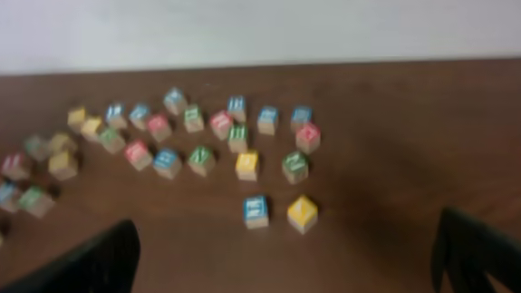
[request] Can you tell me if the yellow block at (x=302, y=213) is too wide for a gripper that opens to 9 cm?
[reply] No.
[request] Would the robot find the blue block at (x=256, y=209) narrow enough for its fingers, which open to 2 cm?
[reply] No.
